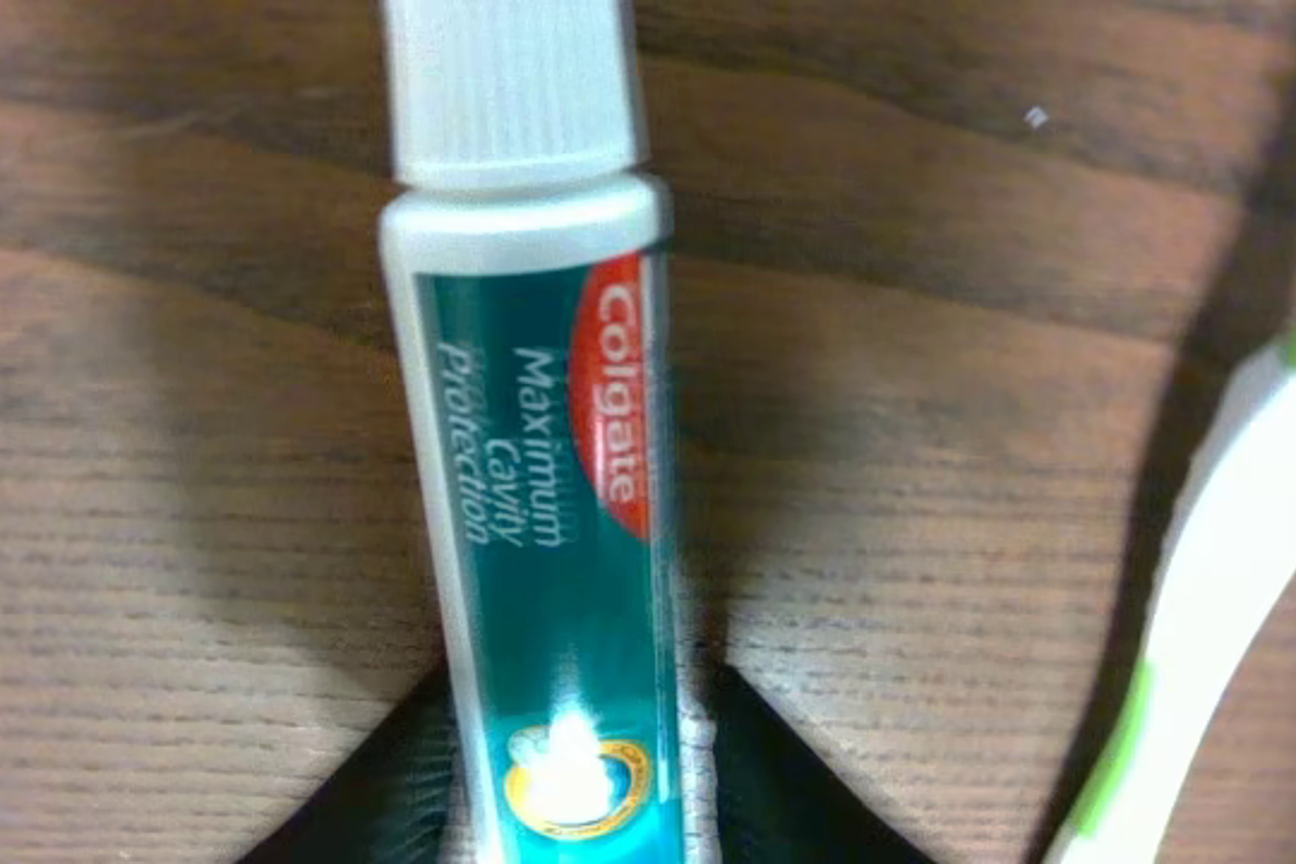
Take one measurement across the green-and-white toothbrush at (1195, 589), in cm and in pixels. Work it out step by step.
True size ≈ 1.4 cm
Edge pixels: (1157, 575), (1266, 617)
Size in the image = √((1266 − 1157)² + (617 − 575)²) = 117 px
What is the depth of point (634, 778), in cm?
8.0
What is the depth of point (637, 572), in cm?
7.1
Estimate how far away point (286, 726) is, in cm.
9.7
